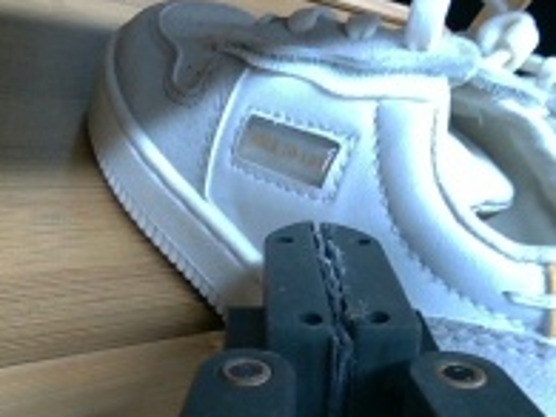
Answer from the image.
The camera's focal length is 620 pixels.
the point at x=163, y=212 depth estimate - 14.4 cm
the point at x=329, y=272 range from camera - 9.2 cm
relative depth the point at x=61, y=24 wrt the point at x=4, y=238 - 7.2 cm
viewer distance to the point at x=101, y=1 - 22.8 cm
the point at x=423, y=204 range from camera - 11.7 cm
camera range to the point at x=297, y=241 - 10.2 cm
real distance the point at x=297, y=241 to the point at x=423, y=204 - 2.9 cm
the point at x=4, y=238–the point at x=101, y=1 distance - 12.6 cm
